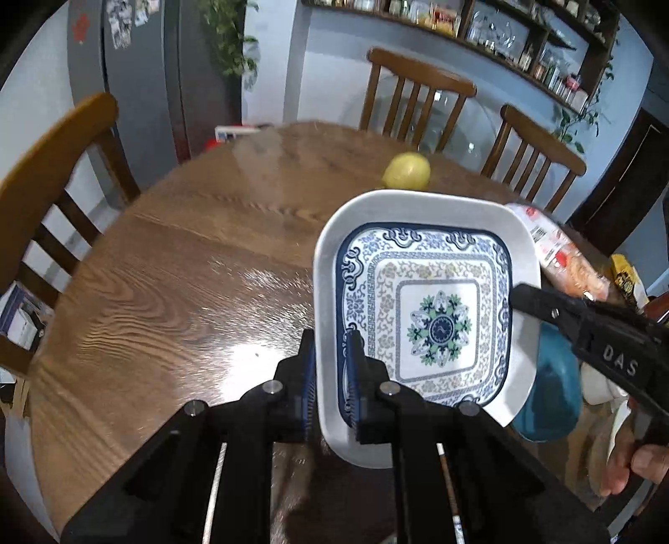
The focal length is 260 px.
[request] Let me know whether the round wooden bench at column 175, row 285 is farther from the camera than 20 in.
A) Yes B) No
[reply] B
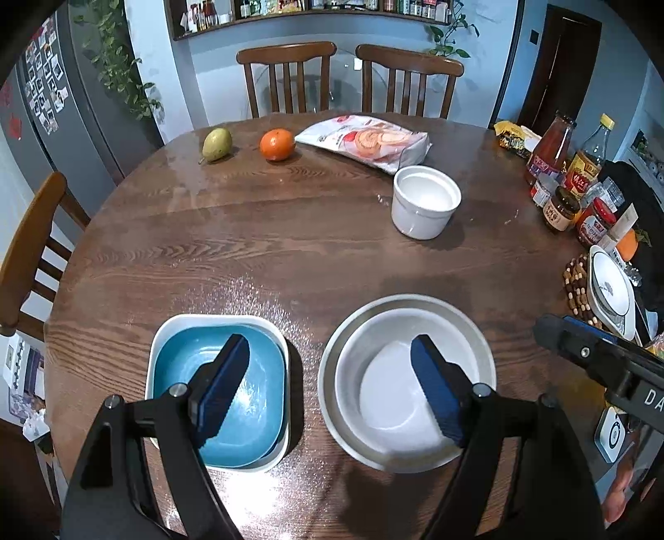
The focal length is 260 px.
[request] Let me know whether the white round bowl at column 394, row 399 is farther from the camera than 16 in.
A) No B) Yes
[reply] A
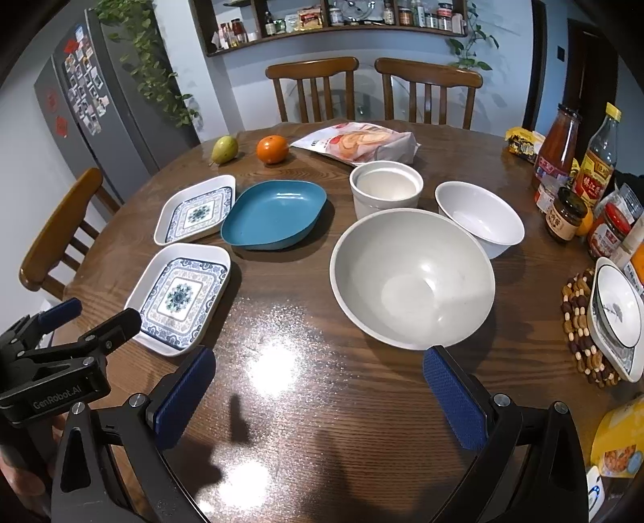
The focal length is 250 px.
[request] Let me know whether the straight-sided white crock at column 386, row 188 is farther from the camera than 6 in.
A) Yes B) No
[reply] A
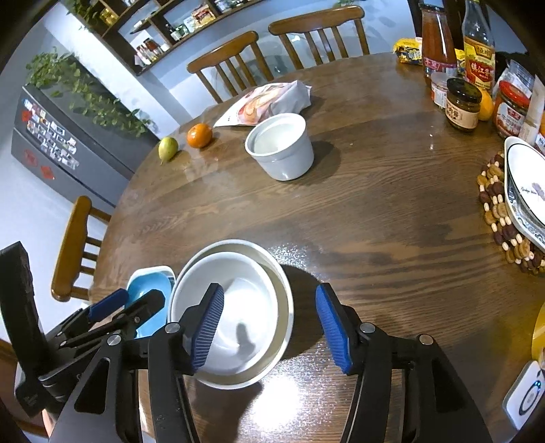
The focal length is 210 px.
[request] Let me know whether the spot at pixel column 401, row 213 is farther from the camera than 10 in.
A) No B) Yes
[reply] A
